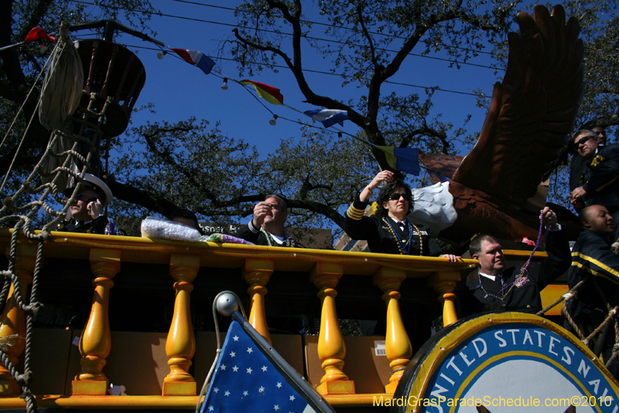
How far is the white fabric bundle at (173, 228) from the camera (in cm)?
210.9
